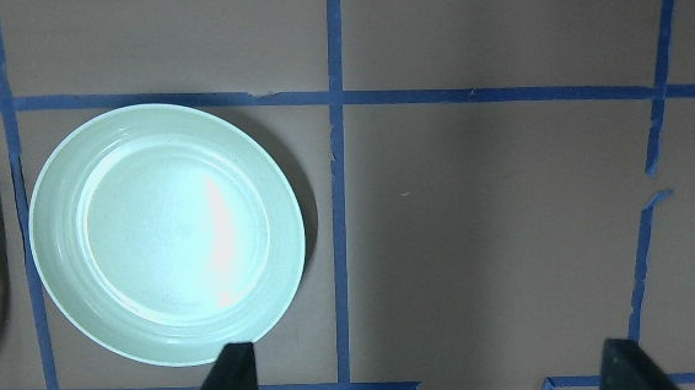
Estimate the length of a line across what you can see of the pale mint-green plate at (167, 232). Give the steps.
True size ≈ 19.8 cm
Edges: (45, 288), (285, 178)
Size in pixels = √((285 - 45)² + (288 - 178)²) = 264 px
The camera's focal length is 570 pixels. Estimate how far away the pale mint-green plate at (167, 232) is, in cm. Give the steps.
Distance = focal length · true size / size in pixels = 570 · 19.8 / 264 = 42.8 cm
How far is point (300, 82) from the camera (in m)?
0.42
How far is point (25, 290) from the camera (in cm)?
45.2
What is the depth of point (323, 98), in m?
0.42
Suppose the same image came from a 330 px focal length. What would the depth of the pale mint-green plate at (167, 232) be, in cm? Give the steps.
Distance = focal length · true size / size in pixels = 330 · 19.8 / 264 = 24.8 cm
